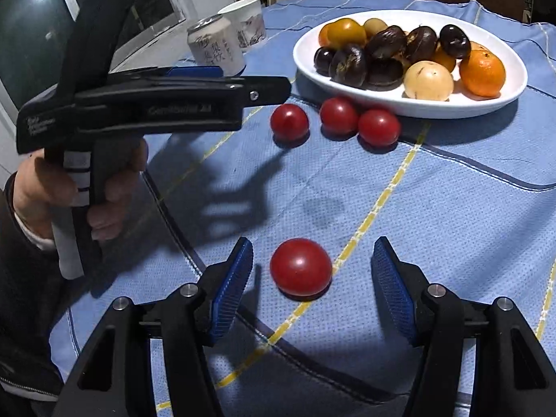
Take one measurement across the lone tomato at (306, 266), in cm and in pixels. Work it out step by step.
True size ≈ 3.1 cm
Edges: (274, 284), (328, 254)
Size in the image = √((328 − 274)² + (284 − 254)²) = 62 px
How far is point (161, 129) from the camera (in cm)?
8.7
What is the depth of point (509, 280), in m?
0.099
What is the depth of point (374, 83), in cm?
20.7
